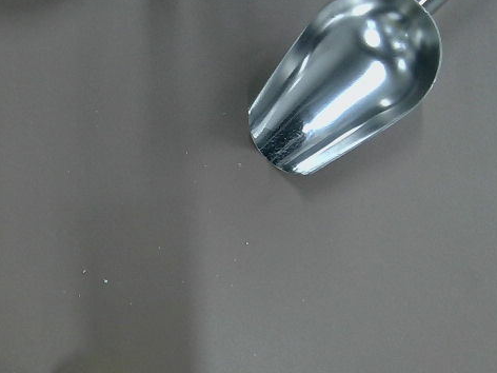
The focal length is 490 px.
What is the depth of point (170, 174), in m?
0.40
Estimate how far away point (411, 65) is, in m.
0.36
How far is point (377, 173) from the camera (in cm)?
38.3
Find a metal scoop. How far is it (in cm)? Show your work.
Location: (345, 74)
Opposite edges: (331, 2), (428, 89)
Size in pixels = √((428 − 331)² + (89 − 2)²) = 130 px
True size ≈ 9.5 cm
Distance = focal length × true size / size in pixels = 490 × 9.5 / 130 = 35.8 cm
